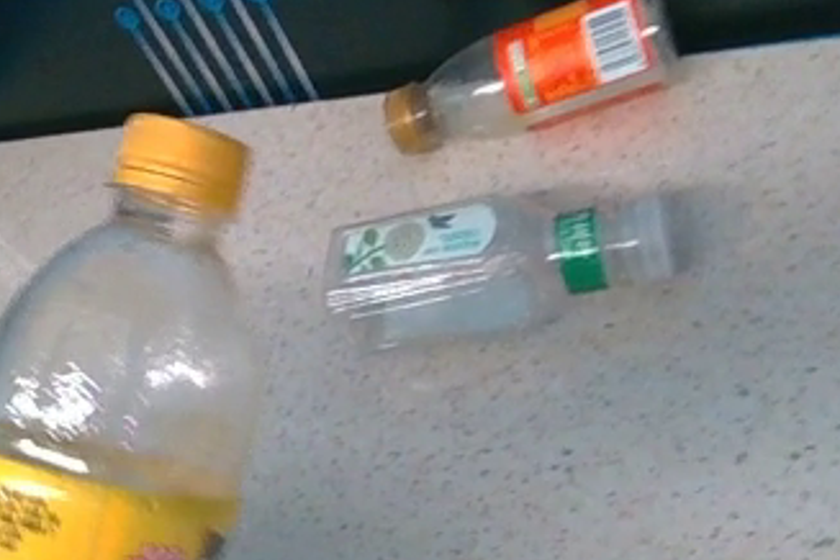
1. To protect a centred gripper from the orange cap at [183, 160], on which side should a bumper pad go, left or right?
left
2. Sliding the bottle at [602, 50] away from the orange cap at [183, 160]? Push it left or right, as the camera sees it?
right
3. If claim one is that the bottle at [602, 50] is narrower than the orange cap at [183, 160] and claim two is that the bottle at [602, 50] is wider than the orange cap at [183, 160], which is mistaken, claim one or claim two?
claim one
4. Lit by the same flash from equal distance, which of the bottle at [602, 50] or the orange cap at [183, 160] would block less of the light?
the orange cap
5. If a banner gradually covered the image from the bottom up, which of the orange cap at [183, 160] or the bottle at [602, 50] would be hidden first?
the orange cap
6. Zoomed in at the bottom of this image and scrolling up, which of the orange cap at [183, 160] or the bottle at [602, 50] comes into view first?
the orange cap
